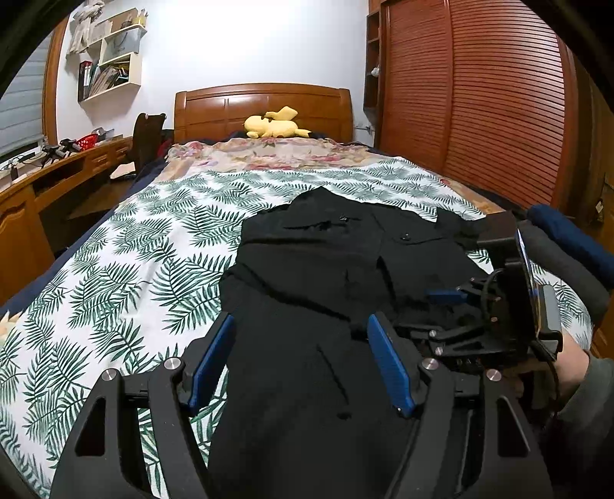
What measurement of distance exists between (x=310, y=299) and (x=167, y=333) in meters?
0.18

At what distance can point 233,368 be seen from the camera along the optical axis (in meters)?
0.20

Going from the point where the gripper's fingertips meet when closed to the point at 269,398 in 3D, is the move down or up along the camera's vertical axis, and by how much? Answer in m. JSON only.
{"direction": "down", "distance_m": 0.084}

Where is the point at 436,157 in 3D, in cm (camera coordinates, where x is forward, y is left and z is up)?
(106.9, -74.2, 55.6)

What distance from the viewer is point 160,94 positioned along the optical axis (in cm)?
129.3

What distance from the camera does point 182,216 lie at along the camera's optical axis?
20.51 inches

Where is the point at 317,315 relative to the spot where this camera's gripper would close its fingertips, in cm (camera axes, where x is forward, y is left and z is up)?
(14.5, -1.9, -3.3)

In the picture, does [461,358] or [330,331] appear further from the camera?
[330,331]

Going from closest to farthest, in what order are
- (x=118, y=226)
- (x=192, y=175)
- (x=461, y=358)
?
(x=461, y=358) < (x=118, y=226) < (x=192, y=175)

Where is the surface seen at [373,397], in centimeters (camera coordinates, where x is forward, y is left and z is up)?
(17.7, -6.4, -12.3)

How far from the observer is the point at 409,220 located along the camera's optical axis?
0.50m

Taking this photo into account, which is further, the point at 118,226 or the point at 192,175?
the point at 192,175

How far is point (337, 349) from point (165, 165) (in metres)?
1.24

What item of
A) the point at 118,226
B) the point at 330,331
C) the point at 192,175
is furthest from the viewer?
the point at 192,175

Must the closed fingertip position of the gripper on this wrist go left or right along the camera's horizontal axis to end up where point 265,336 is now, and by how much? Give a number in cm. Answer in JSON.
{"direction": "left", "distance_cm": 3.8}

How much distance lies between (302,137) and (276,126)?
0.20m

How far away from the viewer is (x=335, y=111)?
66.46 inches

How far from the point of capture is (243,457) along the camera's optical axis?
0.408ft

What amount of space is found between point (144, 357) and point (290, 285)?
20.1 cm

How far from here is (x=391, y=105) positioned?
133.6cm

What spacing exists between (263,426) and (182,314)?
18.1 cm

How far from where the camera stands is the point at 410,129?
122.0 centimetres

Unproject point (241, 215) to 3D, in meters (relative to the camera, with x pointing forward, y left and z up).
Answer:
(0.533, 0.139, 0.099)

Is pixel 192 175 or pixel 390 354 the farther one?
pixel 192 175

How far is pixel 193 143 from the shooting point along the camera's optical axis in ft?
4.24

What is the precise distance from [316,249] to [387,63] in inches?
68.64

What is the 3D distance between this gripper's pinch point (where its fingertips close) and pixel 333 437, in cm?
10.7
